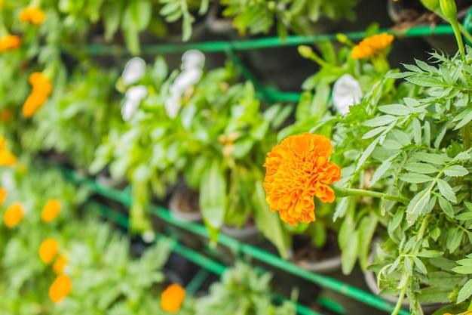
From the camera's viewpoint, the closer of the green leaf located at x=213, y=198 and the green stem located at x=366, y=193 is the green stem.
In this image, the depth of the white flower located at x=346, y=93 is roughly 68 centimeters.
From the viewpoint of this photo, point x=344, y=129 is 63 centimeters away.
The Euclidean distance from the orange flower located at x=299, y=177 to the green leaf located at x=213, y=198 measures 32 centimeters.
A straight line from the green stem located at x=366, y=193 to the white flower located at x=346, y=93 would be 14 centimeters long.
